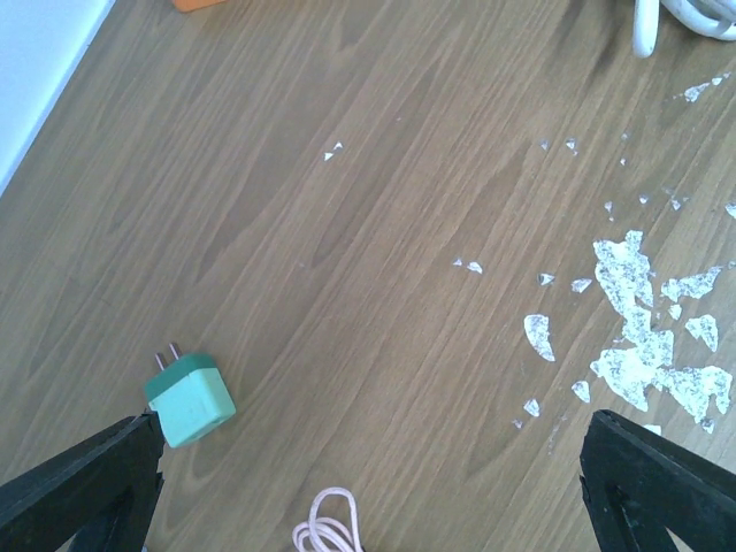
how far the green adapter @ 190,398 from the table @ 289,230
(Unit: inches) Around 5 inches, point to point.
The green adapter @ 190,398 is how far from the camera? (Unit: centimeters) 27 centimeters.
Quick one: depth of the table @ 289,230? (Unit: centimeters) 30 centimeters.
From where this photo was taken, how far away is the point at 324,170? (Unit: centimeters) Maybe 30 centimeters.
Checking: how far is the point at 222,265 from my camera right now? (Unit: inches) Around 12 inches.
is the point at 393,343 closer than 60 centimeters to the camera yes
